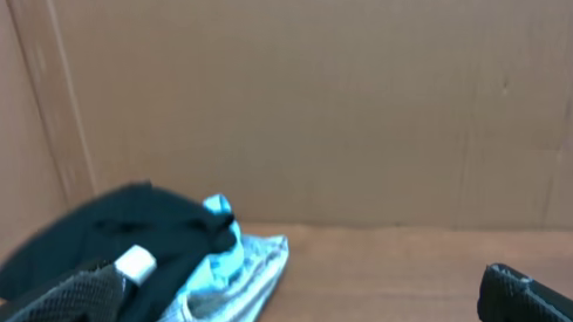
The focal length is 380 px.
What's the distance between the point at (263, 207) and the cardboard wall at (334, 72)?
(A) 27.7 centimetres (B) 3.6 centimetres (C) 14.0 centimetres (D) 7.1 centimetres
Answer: A
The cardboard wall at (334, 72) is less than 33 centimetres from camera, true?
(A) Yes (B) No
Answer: B
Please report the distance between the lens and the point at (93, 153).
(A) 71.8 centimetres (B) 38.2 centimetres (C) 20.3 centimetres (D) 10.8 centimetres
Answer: A
